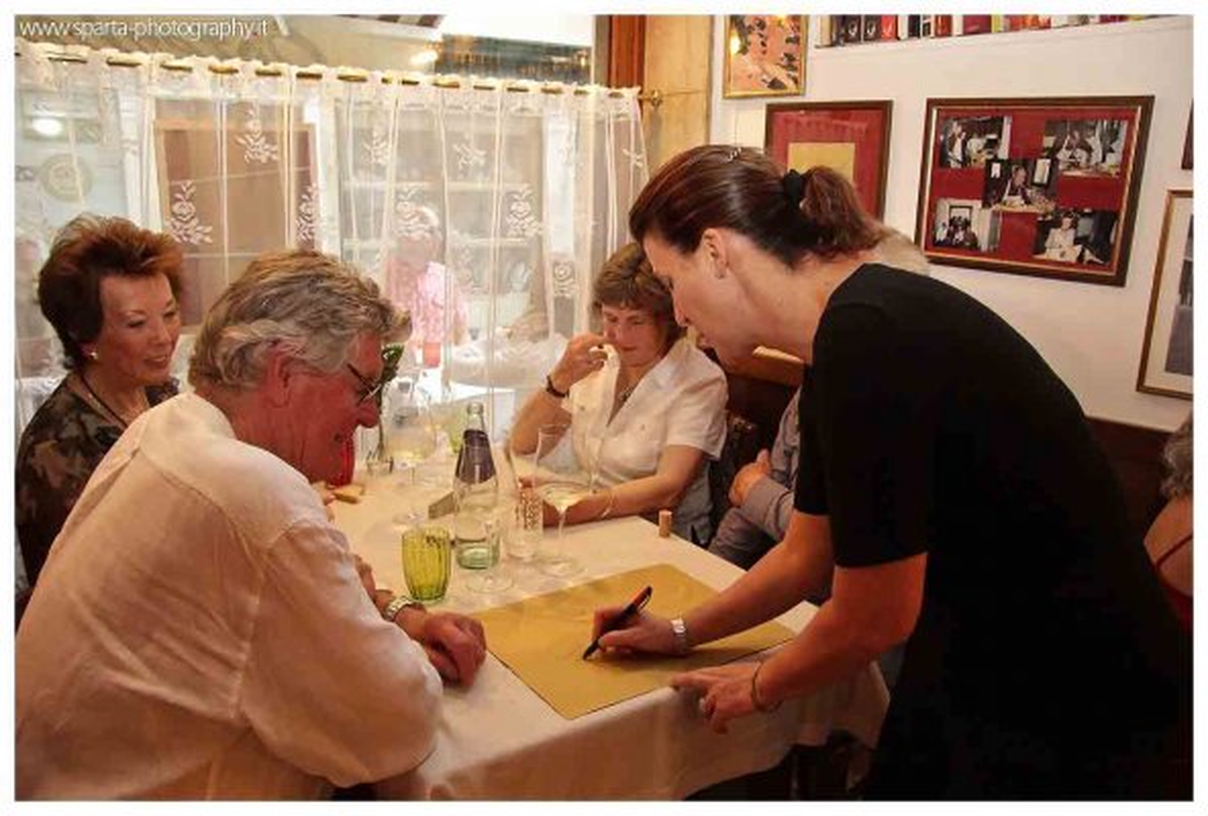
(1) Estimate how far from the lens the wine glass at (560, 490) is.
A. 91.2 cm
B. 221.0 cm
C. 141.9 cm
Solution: B.
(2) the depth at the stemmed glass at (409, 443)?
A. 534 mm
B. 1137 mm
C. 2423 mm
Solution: C.
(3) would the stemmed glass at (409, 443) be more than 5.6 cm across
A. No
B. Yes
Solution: B.
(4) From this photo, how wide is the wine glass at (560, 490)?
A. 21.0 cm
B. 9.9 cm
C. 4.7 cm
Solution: B.
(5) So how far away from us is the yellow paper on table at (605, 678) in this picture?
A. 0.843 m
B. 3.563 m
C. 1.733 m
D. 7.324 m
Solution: C.
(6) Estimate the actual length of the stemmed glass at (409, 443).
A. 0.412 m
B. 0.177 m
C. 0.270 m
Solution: C.
